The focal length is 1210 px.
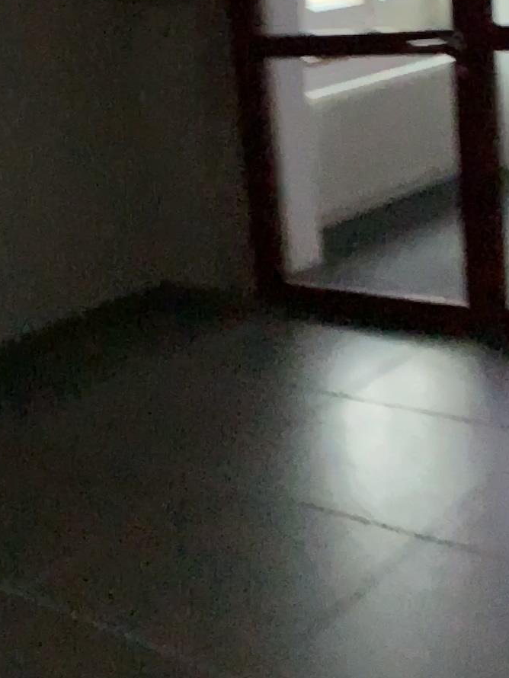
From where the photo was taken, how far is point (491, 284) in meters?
4.22

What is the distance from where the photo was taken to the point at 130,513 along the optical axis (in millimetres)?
3342

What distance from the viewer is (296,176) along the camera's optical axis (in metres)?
4.94

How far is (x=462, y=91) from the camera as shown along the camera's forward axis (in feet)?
13.3

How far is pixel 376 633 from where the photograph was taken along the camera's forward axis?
2663 millimetres

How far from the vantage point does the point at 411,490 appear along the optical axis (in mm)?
3297

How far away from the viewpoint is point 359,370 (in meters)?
4.24

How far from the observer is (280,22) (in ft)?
15.0

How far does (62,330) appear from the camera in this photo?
491cm

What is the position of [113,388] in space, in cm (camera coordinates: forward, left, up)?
(432, 49, -17)
